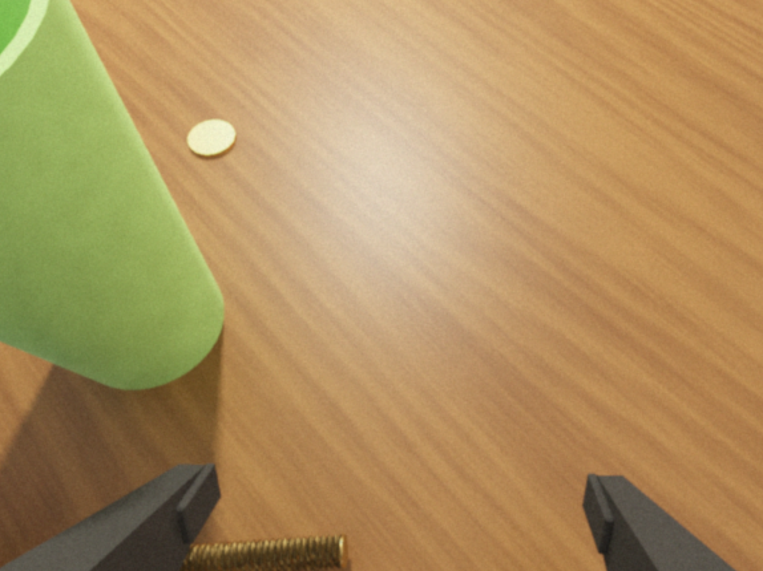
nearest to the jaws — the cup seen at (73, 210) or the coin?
The cup

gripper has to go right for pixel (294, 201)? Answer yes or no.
No

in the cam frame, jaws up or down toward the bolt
Down

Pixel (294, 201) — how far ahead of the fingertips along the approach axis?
11.3 cm

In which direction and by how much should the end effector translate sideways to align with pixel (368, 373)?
1.6 cm to the left

